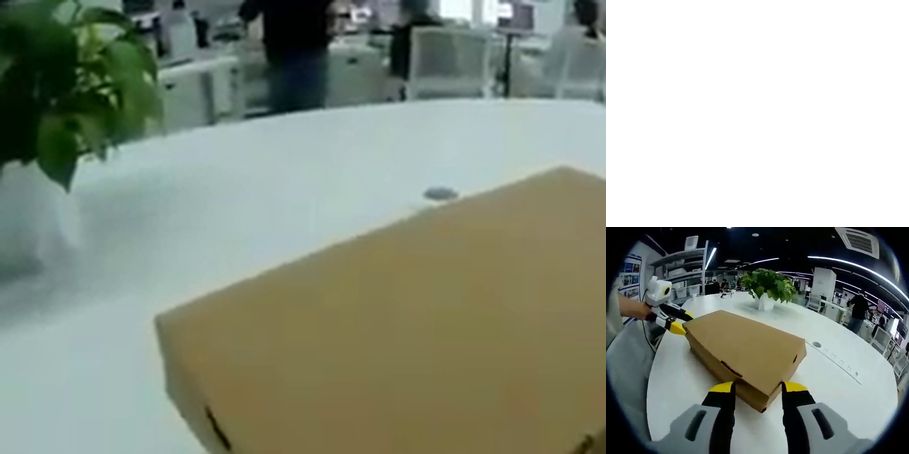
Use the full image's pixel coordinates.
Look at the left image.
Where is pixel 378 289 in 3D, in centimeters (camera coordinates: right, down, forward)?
(2.9, 2.4, 18.4)

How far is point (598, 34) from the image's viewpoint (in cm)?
256.8

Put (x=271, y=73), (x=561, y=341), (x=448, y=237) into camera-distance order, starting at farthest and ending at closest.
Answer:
(x=271, y=73) → (x=448, y=237) → (x=561, y=341)

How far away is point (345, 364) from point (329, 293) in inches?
1.62

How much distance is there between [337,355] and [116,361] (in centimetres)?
23.2

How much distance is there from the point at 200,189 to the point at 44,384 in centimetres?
37.7

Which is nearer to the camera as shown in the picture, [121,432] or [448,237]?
[448,237]

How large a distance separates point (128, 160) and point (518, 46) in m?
3.575

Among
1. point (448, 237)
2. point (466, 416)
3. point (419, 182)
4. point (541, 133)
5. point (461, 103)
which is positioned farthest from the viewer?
point (461, 103)

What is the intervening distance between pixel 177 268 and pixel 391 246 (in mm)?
279

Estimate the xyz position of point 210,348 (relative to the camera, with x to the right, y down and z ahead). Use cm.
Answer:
(-3.4, 4.2, 16.6)

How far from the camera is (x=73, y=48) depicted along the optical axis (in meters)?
0.458

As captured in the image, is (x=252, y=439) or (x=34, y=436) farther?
(x=34, y=436)

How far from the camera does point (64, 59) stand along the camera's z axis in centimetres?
44.6

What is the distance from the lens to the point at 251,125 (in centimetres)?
98.6

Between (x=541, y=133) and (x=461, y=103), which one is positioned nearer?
(x=541, y=133)

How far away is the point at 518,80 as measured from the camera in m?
3.282

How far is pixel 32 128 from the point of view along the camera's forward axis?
1.395 ft

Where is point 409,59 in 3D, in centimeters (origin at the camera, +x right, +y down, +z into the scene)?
(54.7, -94.0, 251.4)

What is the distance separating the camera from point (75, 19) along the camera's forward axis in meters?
0.462

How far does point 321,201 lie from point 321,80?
2433mm

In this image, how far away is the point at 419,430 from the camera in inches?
4.71

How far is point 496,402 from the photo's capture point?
0.124 m
